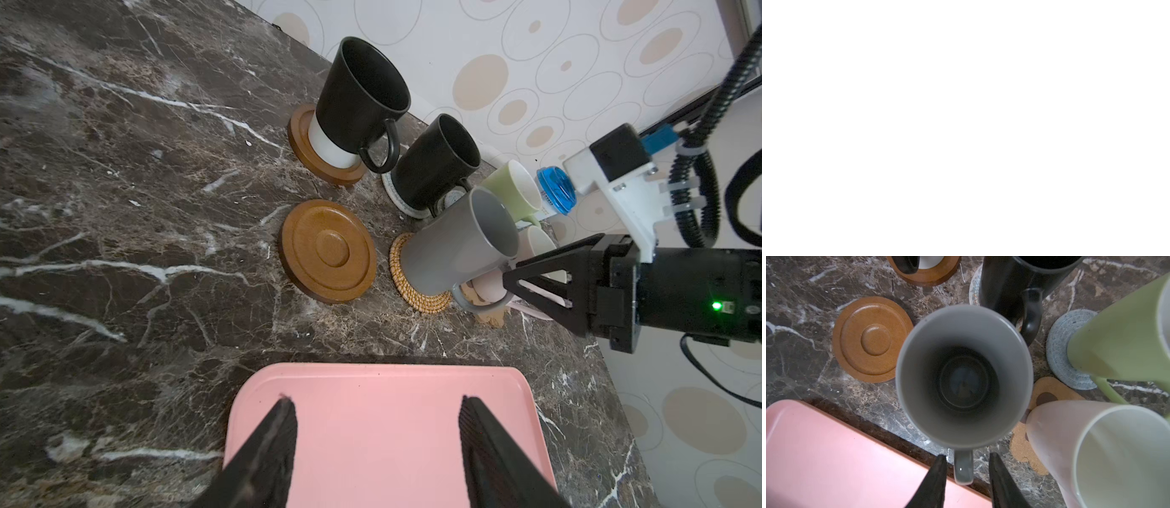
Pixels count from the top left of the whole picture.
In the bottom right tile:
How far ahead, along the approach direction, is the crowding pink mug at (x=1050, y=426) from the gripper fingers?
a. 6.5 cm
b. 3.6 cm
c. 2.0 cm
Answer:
b
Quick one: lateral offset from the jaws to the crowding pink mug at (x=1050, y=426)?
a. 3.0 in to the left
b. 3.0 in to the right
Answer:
b
